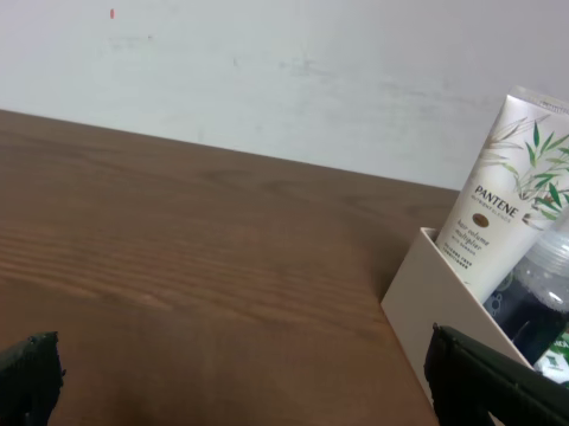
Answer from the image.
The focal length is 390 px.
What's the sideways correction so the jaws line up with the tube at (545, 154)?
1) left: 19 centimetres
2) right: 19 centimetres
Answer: 2)
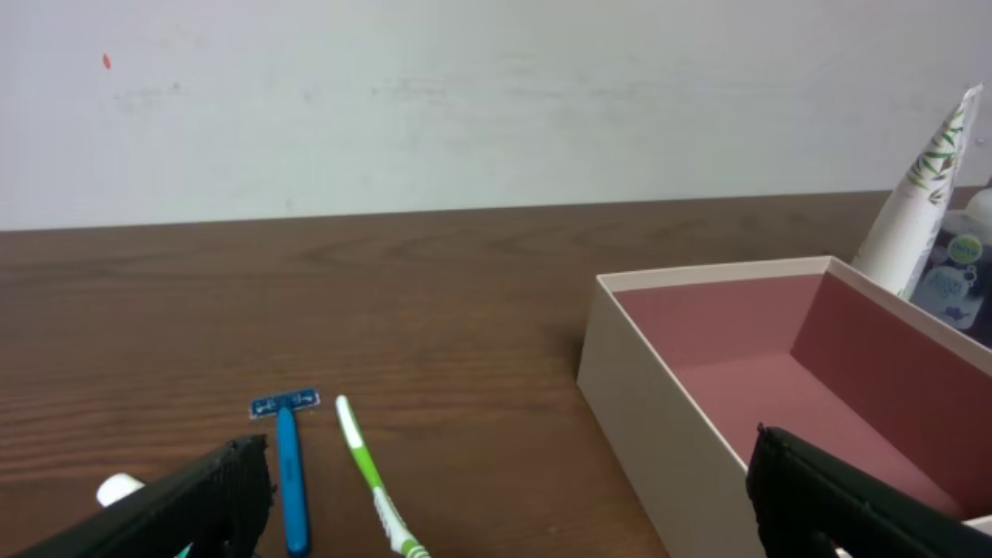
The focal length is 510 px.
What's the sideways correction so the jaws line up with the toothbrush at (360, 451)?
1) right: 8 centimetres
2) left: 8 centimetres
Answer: 2)
